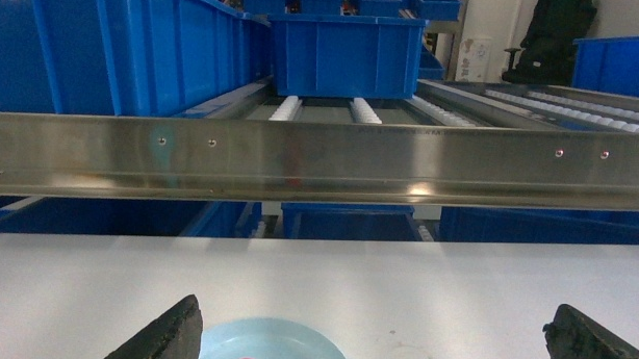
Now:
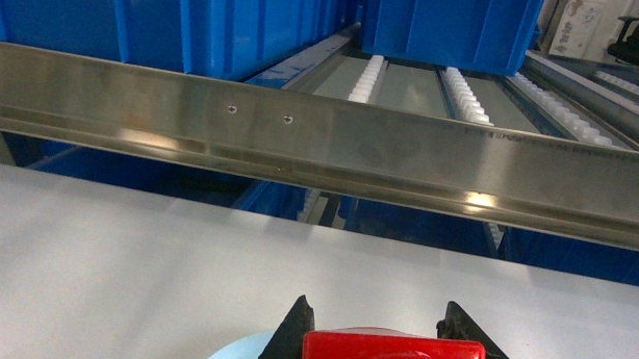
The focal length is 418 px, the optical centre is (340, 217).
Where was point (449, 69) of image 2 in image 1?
[355, 99]
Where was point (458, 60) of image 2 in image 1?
[362, 91]
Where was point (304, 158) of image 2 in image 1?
[231, 175]
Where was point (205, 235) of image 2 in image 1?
[152, 261]
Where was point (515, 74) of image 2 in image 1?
[412, 97]
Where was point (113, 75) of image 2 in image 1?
[49, 126]
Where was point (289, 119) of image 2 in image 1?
[213, 142]
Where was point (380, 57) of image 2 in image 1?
[294, 97]
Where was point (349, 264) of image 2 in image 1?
[286, 264]
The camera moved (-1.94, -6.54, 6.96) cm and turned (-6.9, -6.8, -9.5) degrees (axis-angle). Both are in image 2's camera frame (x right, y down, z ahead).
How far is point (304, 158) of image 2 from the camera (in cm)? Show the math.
In image 1: (231, 175)
Lens distortion: small
Corrected for the turn = (231, 175) rotated by (6.9, 6.8, 9.5) degrees = (293, 112)
Parallax in y = 112 - 158 = -46 px
Pixels from centre = 112 - 217 = -105 px
Depth = (focal length * move down - pixels from centre * move ahead) / parallax = (418 * (-6.54) - (-105) * 6.96) / (-46) = (-2733.72 - (-730.8)) / (-46) = -2002.92 / (-46) = 43.5 cm
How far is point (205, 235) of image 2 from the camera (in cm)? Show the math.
In image 1: (152, 261)
Lens distortion: small
Corrected for the turn = (152, 261) rotated by (6.9, 6.8, 9.5) degrees = (209, 184)
Parallax in y = 184 - 235 = -51 px
Pixels from centre = 184 - 217 = -33 px
Depth = (focal length * move down - pixels from centre * move ahead) / parallax = (418 * (-6.54) - (-33) * 6.96) / (-51) = (-2733.72 - (-229.68)) / (-51) = -2504.04 / (-51) = 49.1 cm
